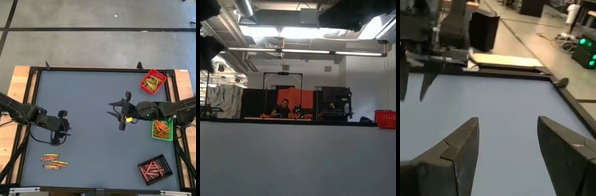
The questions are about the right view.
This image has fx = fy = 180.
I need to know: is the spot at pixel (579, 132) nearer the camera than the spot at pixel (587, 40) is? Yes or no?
yes
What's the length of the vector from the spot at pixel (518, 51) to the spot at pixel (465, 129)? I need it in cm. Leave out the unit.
321.0
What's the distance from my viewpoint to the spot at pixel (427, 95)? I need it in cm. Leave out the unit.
47.0
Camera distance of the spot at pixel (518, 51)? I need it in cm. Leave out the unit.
315.6
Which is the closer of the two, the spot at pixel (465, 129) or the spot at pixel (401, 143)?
spot at pixel (465, 129)
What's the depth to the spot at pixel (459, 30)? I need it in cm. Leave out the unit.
44.8
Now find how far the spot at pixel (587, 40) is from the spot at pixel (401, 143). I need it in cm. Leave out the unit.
352.7
